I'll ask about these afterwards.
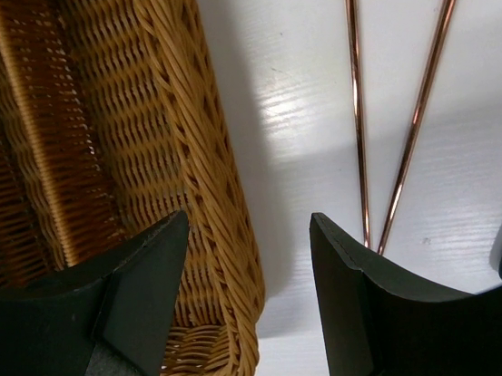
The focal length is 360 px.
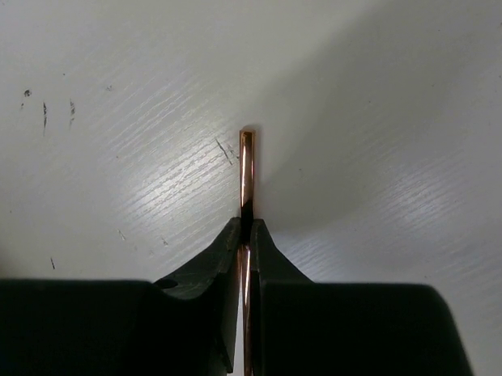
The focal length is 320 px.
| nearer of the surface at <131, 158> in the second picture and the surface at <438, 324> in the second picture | the surface at <438, 324> in the second picture |
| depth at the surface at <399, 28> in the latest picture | 11.7cm |
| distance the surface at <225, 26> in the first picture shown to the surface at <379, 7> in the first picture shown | 9.2cm |
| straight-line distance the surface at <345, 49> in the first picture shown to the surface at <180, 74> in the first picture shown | 9.8cm |
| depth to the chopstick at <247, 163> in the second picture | 14.0cm |
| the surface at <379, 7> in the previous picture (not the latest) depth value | 19.2cm |
